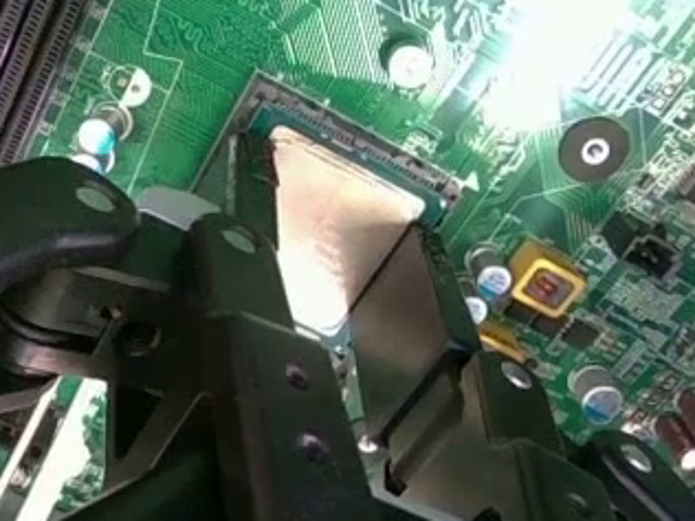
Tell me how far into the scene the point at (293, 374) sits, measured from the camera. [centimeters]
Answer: 9.1 cm, roughly.
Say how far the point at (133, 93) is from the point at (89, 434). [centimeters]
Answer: Estimated: 6.5 cm.
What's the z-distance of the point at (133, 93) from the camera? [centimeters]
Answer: Maybe 15.0 cm.
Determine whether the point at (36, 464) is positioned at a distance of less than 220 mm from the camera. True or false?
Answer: true
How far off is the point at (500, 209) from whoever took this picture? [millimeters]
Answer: Roughly 165 mm from the viewpoint.
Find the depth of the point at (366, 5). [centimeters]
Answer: The camera is 14.6 cm from the point at (366, 5).
